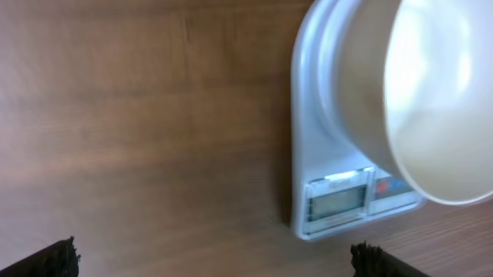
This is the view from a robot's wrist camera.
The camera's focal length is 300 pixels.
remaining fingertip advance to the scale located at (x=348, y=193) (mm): 152
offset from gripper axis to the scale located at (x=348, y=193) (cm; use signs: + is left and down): -11.3, 7.7
